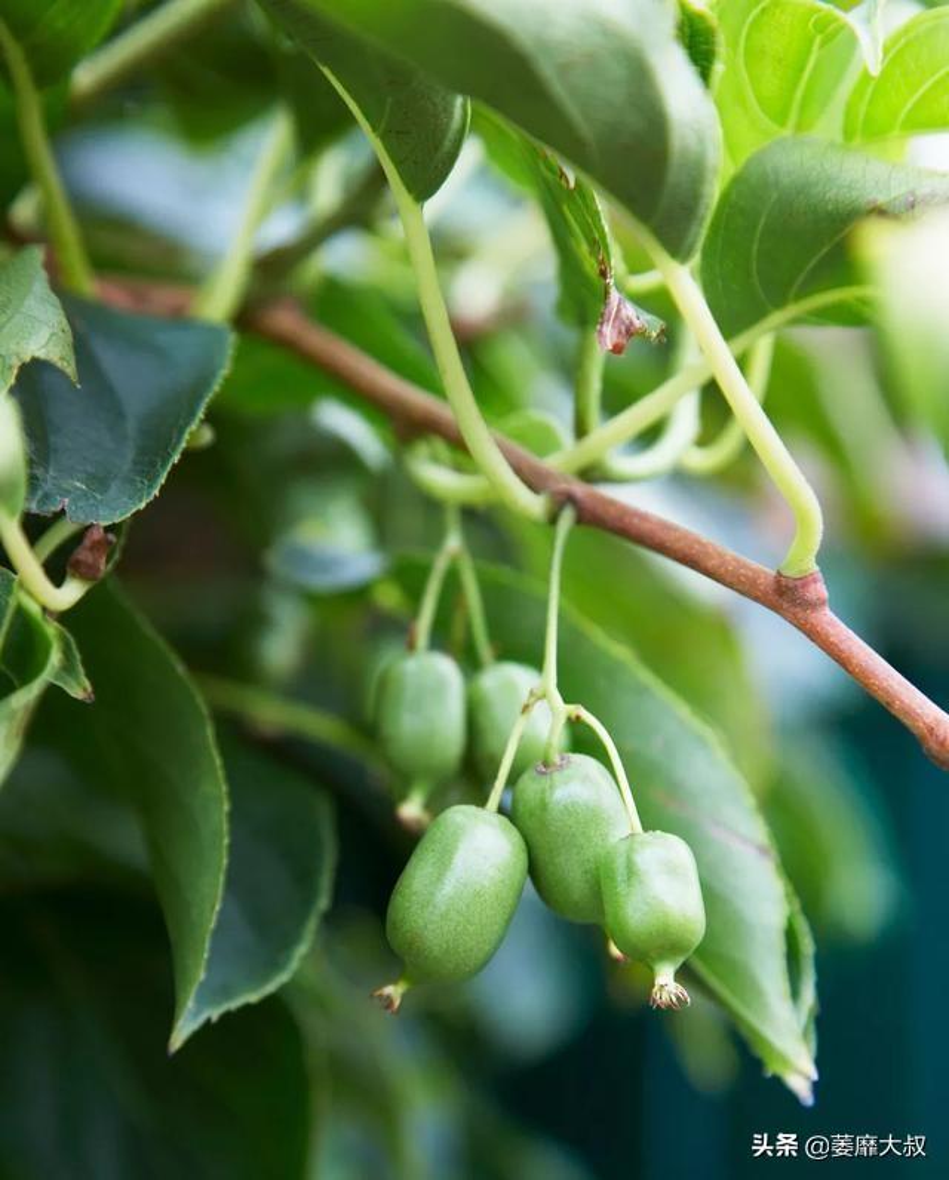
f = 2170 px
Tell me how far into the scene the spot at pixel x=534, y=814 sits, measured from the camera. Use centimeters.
Estimated at 24.5 cm.

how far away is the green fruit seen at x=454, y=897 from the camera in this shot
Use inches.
It's 9.2 in away.

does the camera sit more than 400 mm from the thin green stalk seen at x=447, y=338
No

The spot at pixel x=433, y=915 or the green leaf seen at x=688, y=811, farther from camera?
The green leaf seen at x=688, y=811 is the more distant one.

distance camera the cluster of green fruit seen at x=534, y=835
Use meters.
0.245 m from the camera.

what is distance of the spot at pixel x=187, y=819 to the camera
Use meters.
Roughly 0.276 m from the viewpoint.

